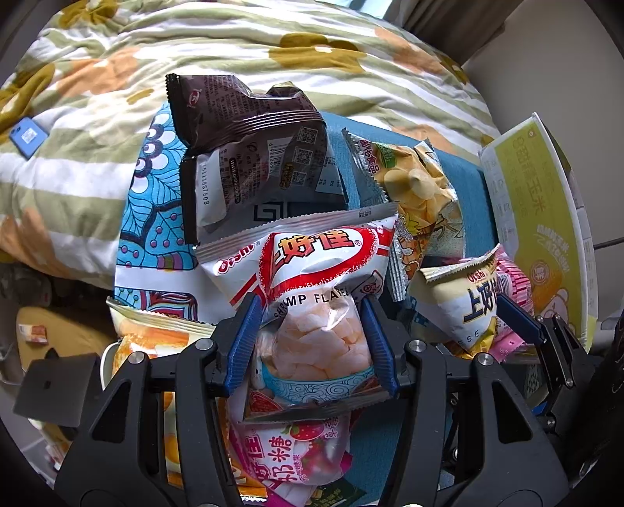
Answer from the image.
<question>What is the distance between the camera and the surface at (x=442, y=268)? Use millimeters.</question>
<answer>approximately 117 mm</answer>
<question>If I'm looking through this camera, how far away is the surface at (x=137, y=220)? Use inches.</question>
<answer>approximately 5.4 in</answer>
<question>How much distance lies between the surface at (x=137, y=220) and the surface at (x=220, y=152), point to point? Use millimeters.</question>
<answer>approximately 85 mm</answer>
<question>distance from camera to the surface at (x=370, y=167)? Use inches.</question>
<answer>approximately 5.8 in</answer>
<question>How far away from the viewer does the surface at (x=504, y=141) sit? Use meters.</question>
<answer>approximately 0.223 m</answer>
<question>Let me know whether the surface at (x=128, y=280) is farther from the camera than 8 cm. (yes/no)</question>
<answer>yes</answer>
